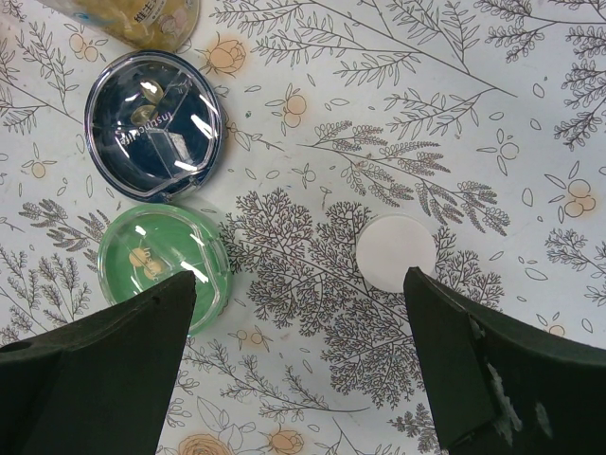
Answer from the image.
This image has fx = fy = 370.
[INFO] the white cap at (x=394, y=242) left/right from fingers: 4.6 cm to the right
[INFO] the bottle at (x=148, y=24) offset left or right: 6.8 cm to the left
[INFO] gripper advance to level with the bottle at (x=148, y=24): 9.4 cm
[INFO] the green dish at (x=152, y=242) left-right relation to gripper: Left
